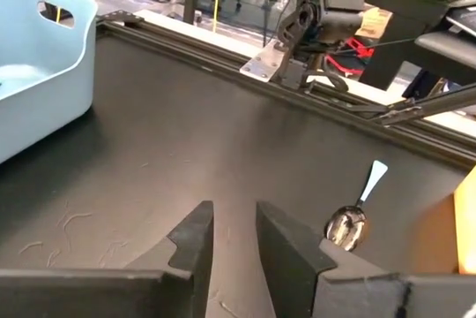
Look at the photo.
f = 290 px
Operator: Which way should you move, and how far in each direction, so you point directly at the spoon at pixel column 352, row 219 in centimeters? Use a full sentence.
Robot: The gripper is lined up with the spoon at pixel column 352, row 219 once it moves 13.5 centimetres to the right and 9.6 centimetres down.
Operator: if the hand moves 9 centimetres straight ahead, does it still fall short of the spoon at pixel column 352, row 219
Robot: yes
